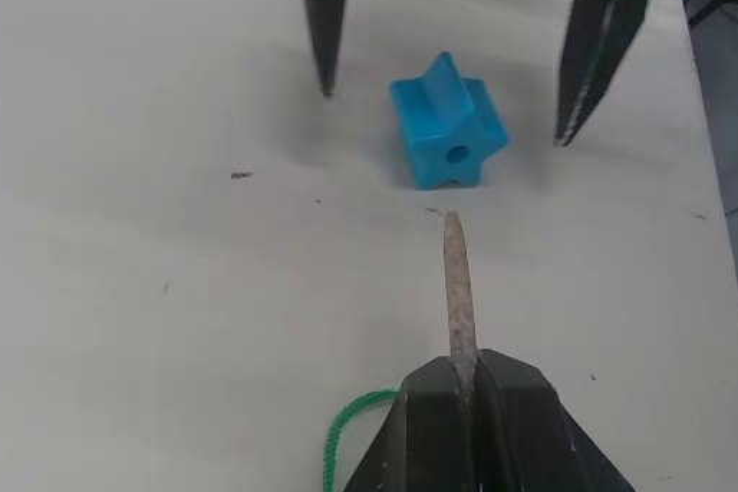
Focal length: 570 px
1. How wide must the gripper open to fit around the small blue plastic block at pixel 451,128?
0.030 meters
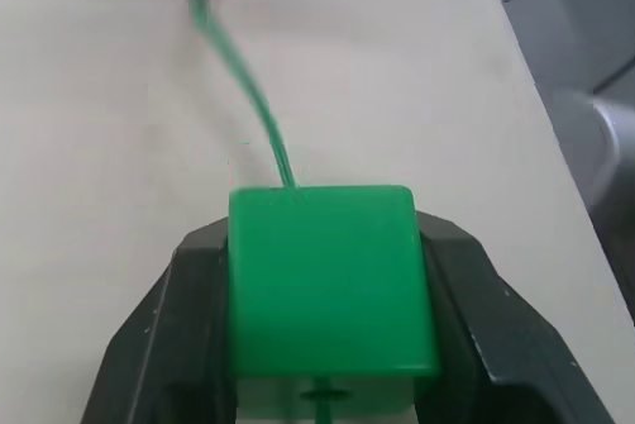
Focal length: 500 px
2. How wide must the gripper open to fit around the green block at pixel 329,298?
0.028 meters
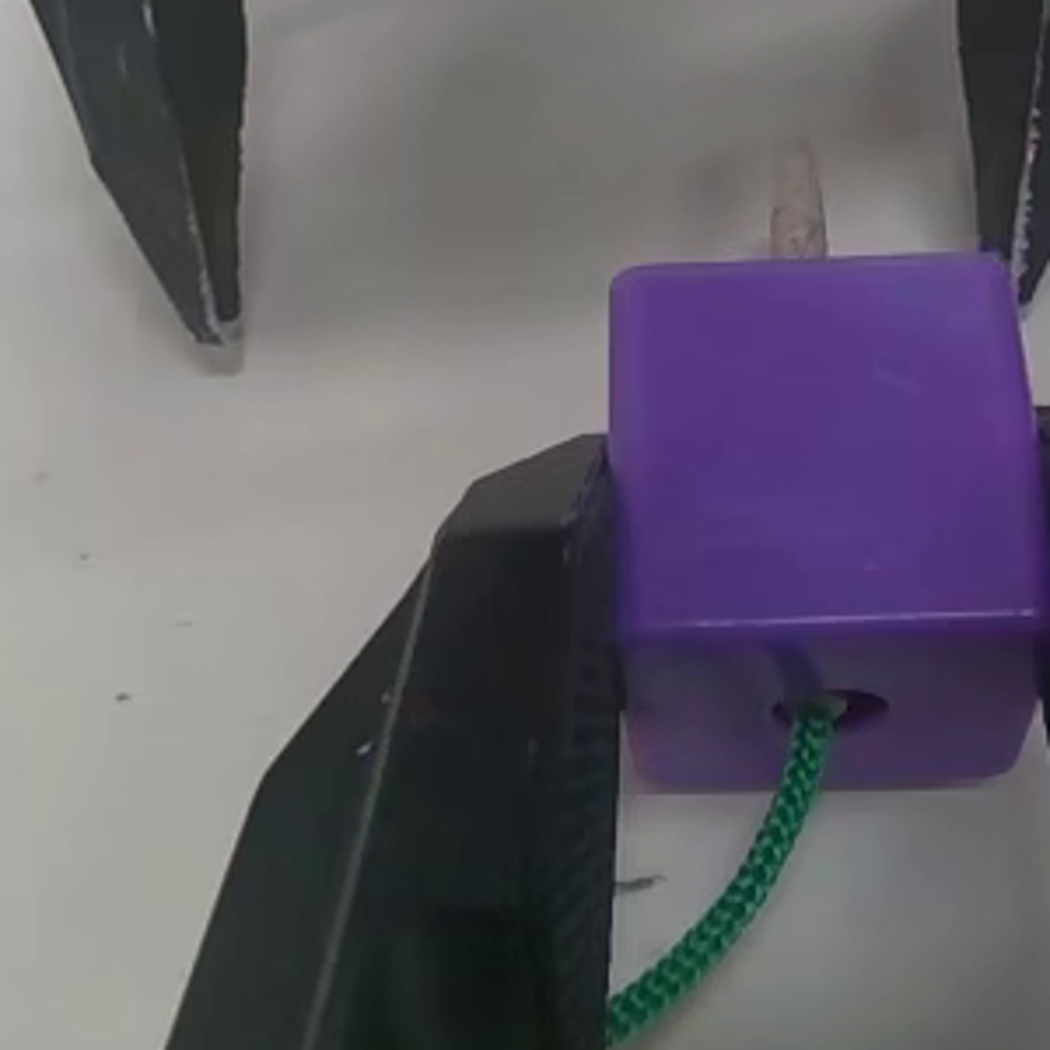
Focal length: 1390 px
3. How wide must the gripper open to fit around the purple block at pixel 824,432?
0.027 meters
